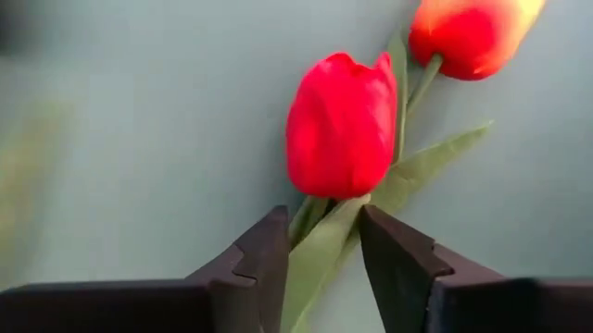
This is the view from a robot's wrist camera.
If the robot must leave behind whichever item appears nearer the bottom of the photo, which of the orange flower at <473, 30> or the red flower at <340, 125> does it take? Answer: the orange flower
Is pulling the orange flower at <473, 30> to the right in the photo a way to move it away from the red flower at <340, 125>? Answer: yes
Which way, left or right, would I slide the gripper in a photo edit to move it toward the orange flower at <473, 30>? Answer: right
